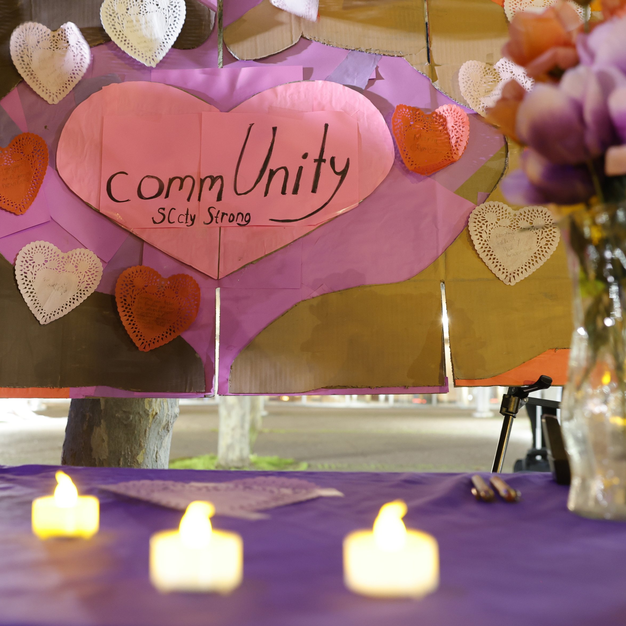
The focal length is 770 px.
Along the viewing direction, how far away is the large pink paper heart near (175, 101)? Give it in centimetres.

116.7

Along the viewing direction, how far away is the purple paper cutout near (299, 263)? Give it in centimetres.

114.6

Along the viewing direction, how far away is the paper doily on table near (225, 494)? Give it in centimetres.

62.3

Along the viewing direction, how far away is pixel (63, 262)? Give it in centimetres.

116.5

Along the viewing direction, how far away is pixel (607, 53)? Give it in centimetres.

49.4

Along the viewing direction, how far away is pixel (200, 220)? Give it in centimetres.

114.8

